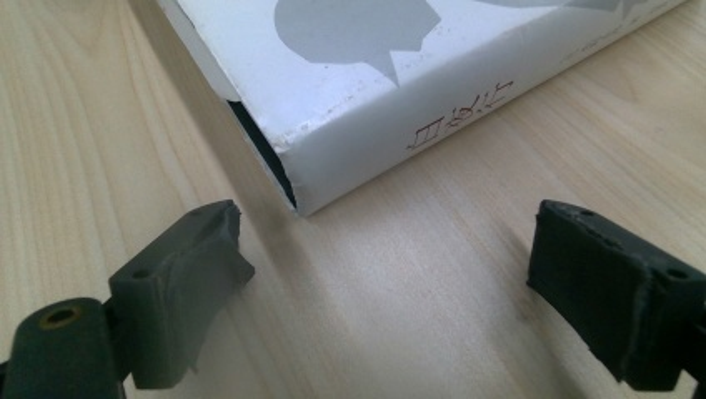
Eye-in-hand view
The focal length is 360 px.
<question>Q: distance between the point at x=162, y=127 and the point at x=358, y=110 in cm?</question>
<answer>8.4 cm</answer>
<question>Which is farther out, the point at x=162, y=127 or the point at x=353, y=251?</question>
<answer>the point at x=162, y=127</answer>
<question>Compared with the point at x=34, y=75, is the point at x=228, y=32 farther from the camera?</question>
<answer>no</answer>
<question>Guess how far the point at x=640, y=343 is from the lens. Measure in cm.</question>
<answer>6.2 cm</answer>
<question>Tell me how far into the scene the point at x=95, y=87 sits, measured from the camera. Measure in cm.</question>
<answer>14.1 cm</answer>
